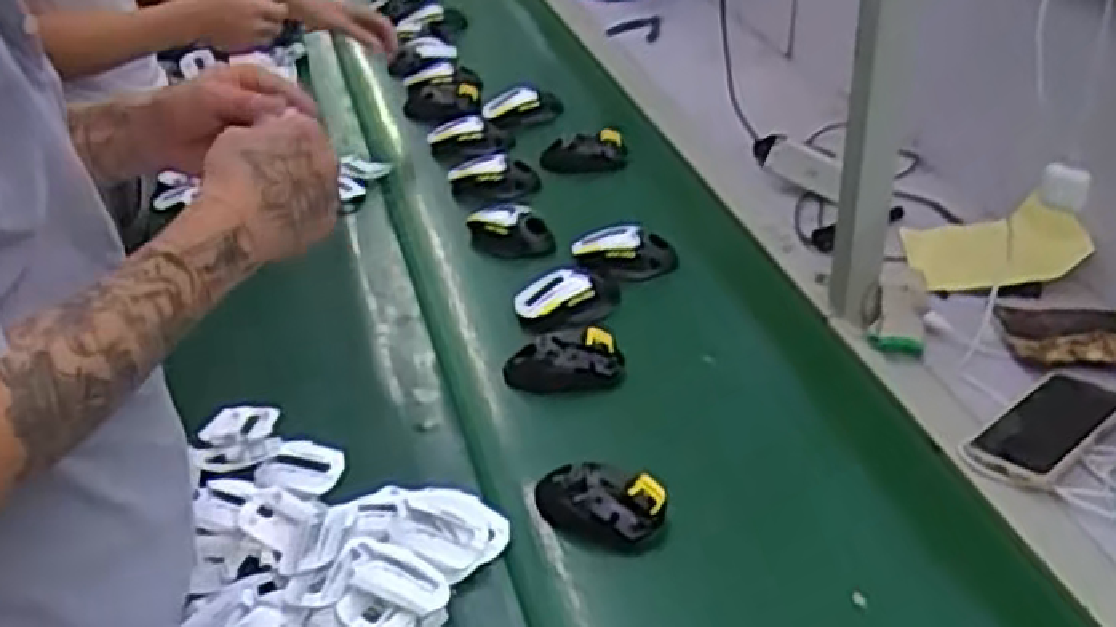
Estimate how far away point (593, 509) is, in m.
0.957
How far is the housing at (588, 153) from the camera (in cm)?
158.3
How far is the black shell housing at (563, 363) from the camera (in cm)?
116.1
